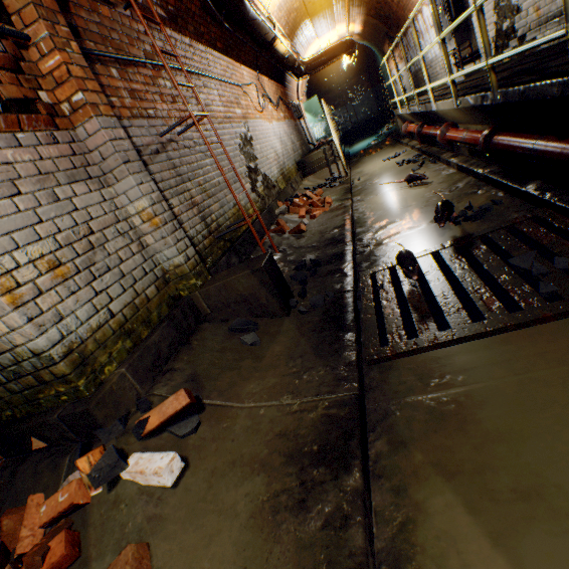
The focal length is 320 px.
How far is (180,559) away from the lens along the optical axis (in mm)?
1266

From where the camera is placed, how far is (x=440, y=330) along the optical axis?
6.91 feet

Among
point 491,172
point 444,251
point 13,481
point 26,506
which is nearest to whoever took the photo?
point 26,506

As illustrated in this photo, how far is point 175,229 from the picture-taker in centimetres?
291

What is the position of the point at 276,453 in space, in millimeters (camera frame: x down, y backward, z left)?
(871, -1611, 40)

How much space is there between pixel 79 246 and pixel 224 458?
1.70 metres

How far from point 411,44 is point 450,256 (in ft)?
38.4

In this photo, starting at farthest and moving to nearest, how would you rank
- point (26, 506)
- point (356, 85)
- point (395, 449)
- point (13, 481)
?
point (356, 85)
point (13, 481)
point (26, 506)
point (395, 449)

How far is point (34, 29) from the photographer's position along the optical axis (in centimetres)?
225

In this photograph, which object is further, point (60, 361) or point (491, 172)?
point (491, 172)

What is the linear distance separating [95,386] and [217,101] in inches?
209

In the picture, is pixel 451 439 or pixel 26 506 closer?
pixel 451 439

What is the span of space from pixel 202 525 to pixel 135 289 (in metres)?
1.75

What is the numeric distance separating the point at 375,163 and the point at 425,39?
372 cm

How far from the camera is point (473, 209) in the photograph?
11.6 feet

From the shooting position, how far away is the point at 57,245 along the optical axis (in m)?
2.05

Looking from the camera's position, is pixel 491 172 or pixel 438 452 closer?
pixel 438 452

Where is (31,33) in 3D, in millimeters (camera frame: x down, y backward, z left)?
(-1744, -2265, 1767)

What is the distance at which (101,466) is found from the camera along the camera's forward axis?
149 cm

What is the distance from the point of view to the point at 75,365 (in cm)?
188

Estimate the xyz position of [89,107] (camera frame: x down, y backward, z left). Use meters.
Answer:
(-1.32, -2.42, 1.46)

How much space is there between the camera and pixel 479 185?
412cm

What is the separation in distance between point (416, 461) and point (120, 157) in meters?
2.85
